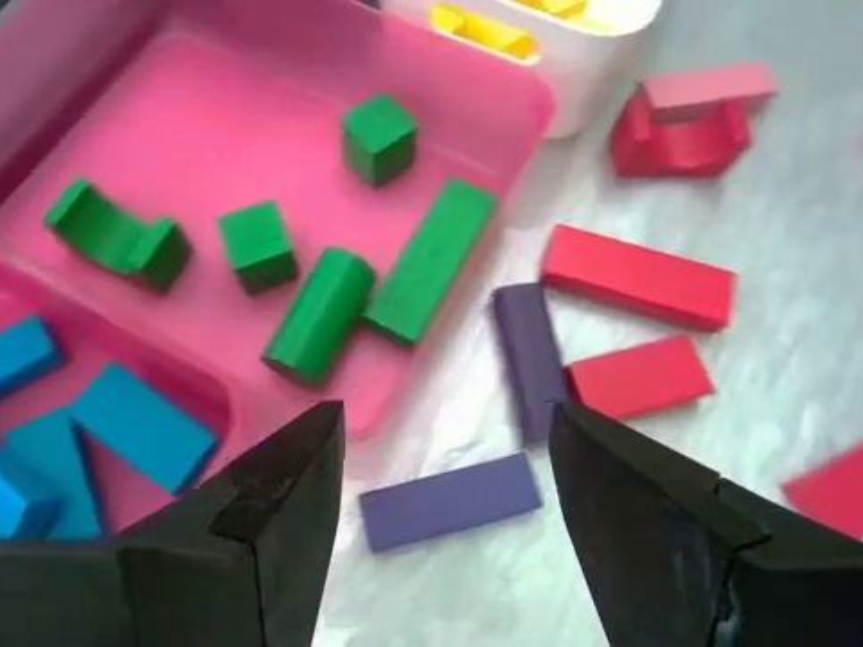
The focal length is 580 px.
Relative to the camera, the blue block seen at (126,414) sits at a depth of 9.6 in.
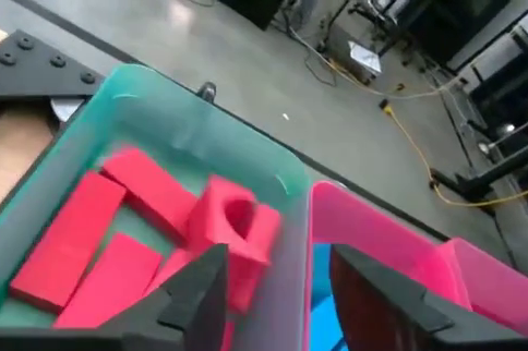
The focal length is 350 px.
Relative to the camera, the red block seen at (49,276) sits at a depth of 6.6 in.
